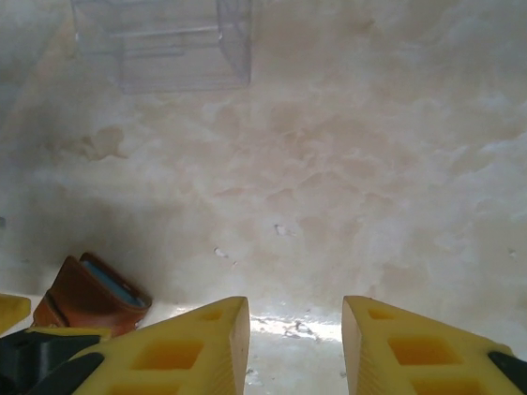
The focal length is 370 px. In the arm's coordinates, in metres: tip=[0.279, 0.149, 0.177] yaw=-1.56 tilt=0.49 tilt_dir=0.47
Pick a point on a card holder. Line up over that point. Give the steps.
Card holder: pixel (87, 297)
Where the gripper would land: (350, 221)
Error right in the picture ≈ -0.194 m
Error up in the picture ≈ -0.060 m
Picture right, in the arm's axes = (cos(yaw), sin(yaw)) = (cos(-1.56), sin(-1.56)) = (0.011, -1.000)
Picture up, in the arm's axes = (-sin(yaw), cos(yaw)) = (1.000, 0.011)
Move = error right × picture right + error up × picture up = -0.194 × (0.011, -1.000) + (-0.060) × (1.000, 0.011) = (-0.062, 0.193) m
Goal = tip + move = (0.279, 0.149) + (-0.062, 0.193) = (0.217, 0.342) m
Distance to move = √((-0.062)² + 0.193²) = 0.203 m
Lined up already (within 0.02 m)? 0.203 ≥ 0.02, so no
